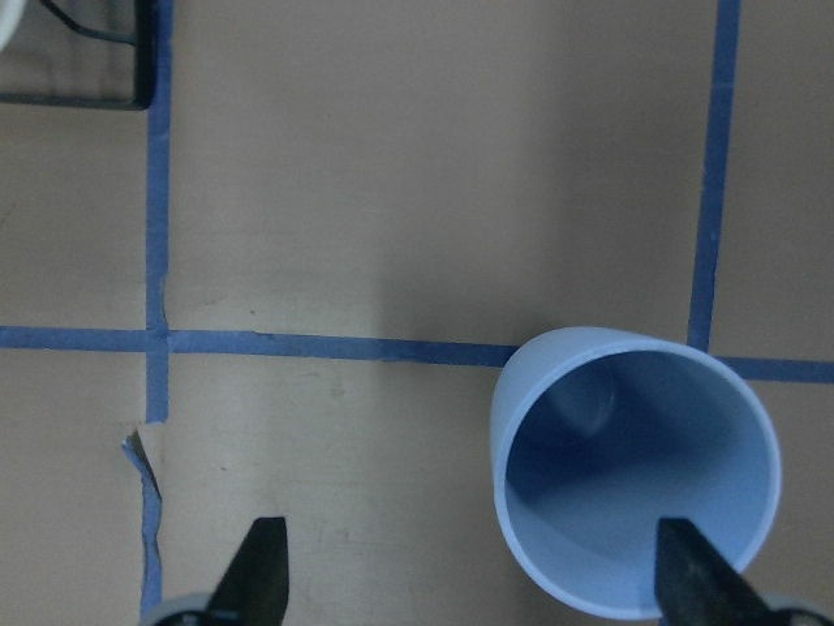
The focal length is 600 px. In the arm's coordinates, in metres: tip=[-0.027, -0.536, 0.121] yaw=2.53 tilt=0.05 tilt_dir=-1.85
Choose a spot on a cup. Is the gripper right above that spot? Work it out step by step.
Cup: at (620, 431)
Going straight down, the gripper lands at: (454, 426)
Offset right in the picture ≈ 0.071 m
Offset up in the picture ≈ 0.000 m
Picture right, in the arm's axes = (cos(yaw), sin(yaw)) = (cos(2.53), sin(2.53)) = (-0.819, 0.574)
Picture up, in the arm's axes = (-sin(yaw), cos(yaw)) = (-0.574, -0.819)
Move = offset right × picture right + offset up × picture up = 0.071 × (-0.819, 0.574) + 0.000 × (-0.574, -0.819) = (-0.058, 0.041) m
Target = tip + move = (-0.027, -0.536) + (-0.058, 0.041) = (-0.085, -0.495) m
Length of the move = √((-0.058)² + 0.041²) = 0.071 m
Lined up (within 0.02 m)? 0.071 ≥ 0.02, so no
